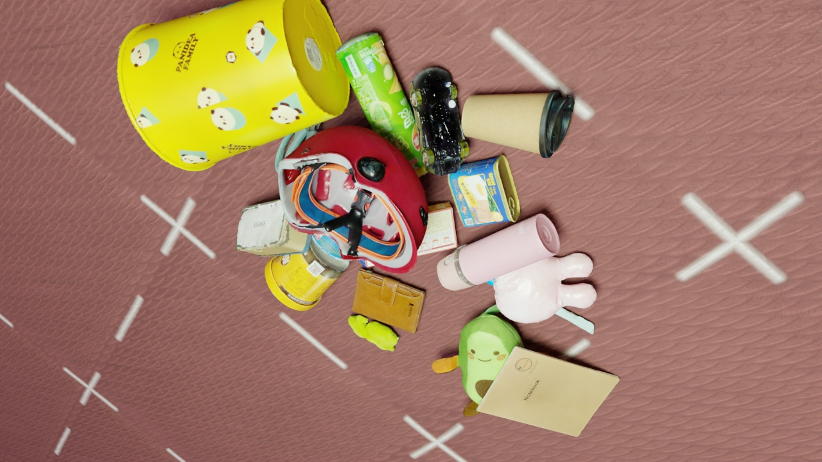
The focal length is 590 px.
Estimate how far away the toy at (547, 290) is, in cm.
94.1
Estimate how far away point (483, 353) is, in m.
1.00
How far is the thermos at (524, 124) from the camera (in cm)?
82.6
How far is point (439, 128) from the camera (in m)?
0.85
